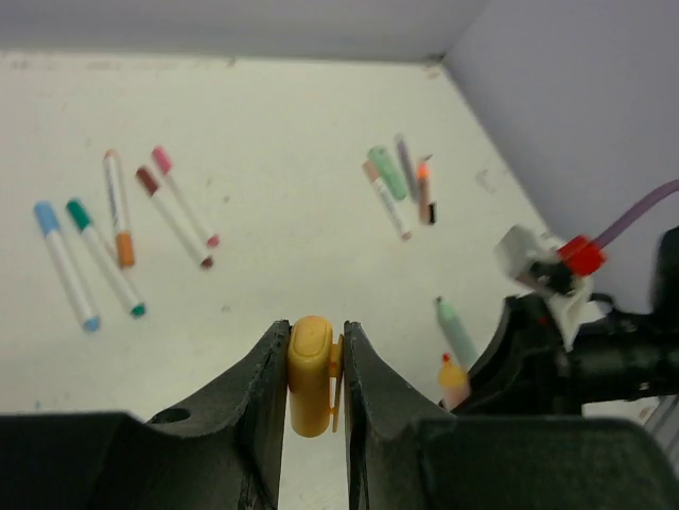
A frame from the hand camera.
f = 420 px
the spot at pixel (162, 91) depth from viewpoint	47.7 cm.
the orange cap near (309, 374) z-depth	12.8 cm.
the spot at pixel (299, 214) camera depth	49.0 cm.
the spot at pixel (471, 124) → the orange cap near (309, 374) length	73.3 cm.
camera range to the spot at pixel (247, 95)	53.5 cm.
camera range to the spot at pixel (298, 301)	43.9 cm.
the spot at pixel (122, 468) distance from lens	3.6 cm.
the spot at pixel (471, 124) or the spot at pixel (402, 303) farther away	The spot at pixel (471, 124).
